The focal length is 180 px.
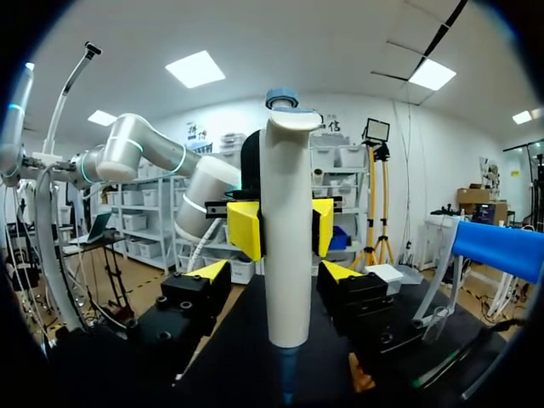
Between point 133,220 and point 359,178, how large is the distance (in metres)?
3.417

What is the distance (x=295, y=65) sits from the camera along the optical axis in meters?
1.717

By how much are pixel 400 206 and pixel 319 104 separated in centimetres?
187.8

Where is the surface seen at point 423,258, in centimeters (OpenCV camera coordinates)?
(223.0, 91.2, 189.4)

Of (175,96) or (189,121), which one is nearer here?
(175,96)

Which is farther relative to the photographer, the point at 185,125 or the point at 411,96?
the point at 185,125

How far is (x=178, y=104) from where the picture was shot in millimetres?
2387

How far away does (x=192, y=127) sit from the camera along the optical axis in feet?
8.520

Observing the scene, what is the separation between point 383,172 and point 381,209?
1.936 ft

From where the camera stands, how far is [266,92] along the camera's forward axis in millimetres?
2350

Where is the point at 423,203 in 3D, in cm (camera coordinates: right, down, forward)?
(225.2, 8.1, 204.0)

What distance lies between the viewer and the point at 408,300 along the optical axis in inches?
14.49

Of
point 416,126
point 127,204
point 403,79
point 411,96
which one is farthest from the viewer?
point 127,204

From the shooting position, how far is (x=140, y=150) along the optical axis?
0.386 meters

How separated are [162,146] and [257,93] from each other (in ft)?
7.797

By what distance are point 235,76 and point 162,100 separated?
1.339 meters

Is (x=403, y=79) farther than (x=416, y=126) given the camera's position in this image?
No

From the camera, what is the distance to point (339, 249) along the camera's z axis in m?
1.691

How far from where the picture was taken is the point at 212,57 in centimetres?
145.9

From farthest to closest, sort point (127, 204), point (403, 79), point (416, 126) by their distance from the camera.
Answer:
point (127, 204) > point (416, 126) > point (403, 79)

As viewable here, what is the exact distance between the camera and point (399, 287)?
1.415 feet

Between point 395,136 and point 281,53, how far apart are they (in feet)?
6.356

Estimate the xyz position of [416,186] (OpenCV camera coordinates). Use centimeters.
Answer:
(211.0, -17.4, 206.5)
